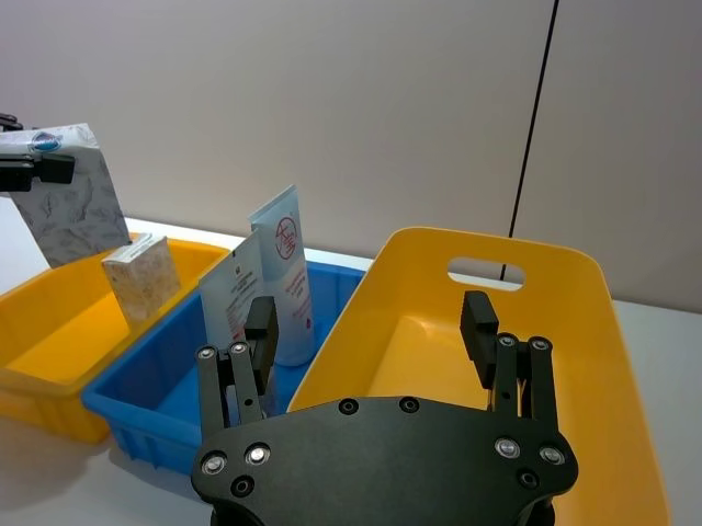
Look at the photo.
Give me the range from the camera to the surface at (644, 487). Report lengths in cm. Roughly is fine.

Around 22 centimetres

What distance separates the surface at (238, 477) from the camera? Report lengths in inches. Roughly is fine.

Around 4 inches

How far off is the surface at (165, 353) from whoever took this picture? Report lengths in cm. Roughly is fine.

Around 38 centimetres

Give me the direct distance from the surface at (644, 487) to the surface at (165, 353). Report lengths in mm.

Around 358 millimetres

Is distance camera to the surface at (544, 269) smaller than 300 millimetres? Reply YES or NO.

NO

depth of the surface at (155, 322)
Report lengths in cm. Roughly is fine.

Around 38 centimetres

